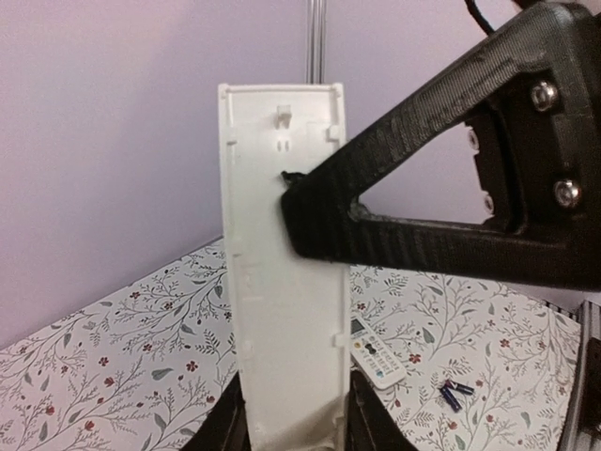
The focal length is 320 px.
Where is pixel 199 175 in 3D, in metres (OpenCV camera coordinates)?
(-0.192, -0.090, 0.600)

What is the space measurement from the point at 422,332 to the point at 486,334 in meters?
0.12

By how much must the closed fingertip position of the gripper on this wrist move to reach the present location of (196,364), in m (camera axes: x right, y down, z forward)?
(-0.142, 0.146, 0.308)

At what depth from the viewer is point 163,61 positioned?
456mm

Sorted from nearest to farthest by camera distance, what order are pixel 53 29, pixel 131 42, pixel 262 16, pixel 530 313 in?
pixel 53 29, pixel 131 42, pixel 530 313, pixel 262 16

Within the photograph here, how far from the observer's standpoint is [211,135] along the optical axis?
589 millimetres

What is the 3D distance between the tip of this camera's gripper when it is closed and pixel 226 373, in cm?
34.9

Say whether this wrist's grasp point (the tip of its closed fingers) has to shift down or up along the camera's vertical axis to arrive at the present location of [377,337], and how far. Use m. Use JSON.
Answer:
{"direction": "down", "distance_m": 0.110}

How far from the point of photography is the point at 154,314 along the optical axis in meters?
0.47

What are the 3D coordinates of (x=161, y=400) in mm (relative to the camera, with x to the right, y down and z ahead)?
(-177, 233, 347)

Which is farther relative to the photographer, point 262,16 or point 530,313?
point 262,16

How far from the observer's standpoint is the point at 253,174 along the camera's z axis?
71 mm

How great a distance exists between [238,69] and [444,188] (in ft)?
1.58

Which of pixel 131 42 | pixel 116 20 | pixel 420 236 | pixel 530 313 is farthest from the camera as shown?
pixel 530 313

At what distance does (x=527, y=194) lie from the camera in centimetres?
6.3

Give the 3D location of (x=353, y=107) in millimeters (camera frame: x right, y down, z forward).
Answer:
(127, -263, 702)

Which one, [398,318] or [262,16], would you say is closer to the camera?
[398,318]

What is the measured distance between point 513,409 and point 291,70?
76.1 cm

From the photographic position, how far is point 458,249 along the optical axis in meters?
0.06

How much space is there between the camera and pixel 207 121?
22.35 inches

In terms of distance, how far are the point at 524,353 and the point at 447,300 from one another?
0.551 ft

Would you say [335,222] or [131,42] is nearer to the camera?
[335,222]

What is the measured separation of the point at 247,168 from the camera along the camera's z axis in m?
0.07

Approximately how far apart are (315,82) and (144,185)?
1.515 feet

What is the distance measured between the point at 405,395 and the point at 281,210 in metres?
0.39

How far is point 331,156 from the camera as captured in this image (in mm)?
66

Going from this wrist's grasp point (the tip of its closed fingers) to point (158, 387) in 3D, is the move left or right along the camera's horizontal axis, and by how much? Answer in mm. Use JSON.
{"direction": "left", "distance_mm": 188}
